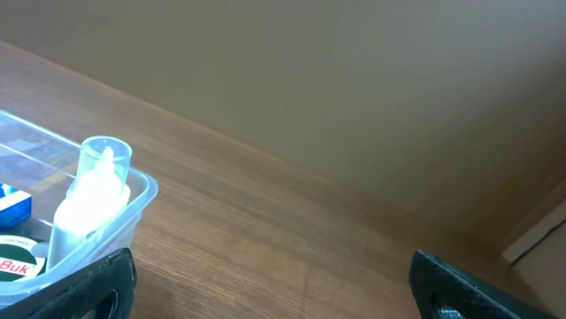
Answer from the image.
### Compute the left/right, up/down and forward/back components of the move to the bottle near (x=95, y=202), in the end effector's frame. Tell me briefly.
Go 12.5 cm left, 3.5 cm down and 8.9 cm forward.

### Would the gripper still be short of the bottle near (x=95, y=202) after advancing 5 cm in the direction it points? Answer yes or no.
Yes

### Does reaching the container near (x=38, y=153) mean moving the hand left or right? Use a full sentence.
To bring the tool in line with the container near (x=38, y=153), nudge it left.

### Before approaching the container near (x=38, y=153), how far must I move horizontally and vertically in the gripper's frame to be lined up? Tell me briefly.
Move 22.6 cm left and 3.4 cm down.

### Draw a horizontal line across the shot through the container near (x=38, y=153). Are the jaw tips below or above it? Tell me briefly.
In the shot, the jaw tips are below the container near (x=38, y=153).

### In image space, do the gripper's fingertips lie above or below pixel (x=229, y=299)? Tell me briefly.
In the frame, the gripper's fingertips are above pixel (x=229, y=299).

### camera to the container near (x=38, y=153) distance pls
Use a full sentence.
In camera coordinates, the container near (x=38, y=153) has a depth of 26.4 cm.

